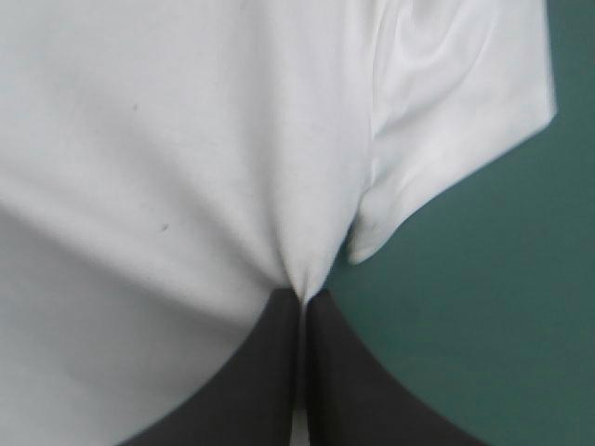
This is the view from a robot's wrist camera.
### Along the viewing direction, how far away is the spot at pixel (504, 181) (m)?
From the lens, the spot at pixel (504, 181) is about 0.284 metres away.

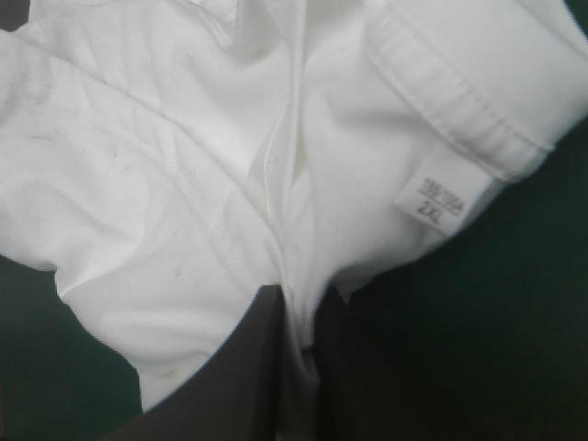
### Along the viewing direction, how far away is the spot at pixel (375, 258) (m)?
From the lens, the spot at pixel (375, 258) is about 0.111 metres away.

